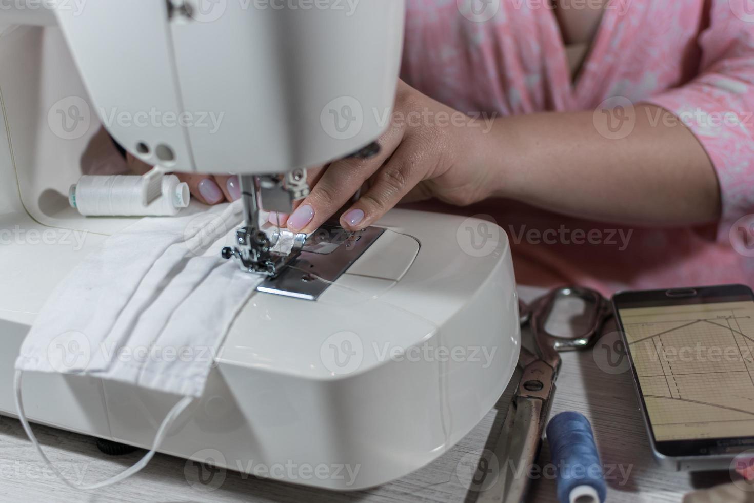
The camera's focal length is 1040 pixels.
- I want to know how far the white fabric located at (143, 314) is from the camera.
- 0.447 m
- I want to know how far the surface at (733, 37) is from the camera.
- 0.596 m
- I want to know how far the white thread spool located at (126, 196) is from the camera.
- 0.534 m
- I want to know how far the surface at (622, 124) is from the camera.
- 0.600 m
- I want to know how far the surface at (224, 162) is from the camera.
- 0.404 m
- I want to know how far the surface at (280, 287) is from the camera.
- 0.463 m
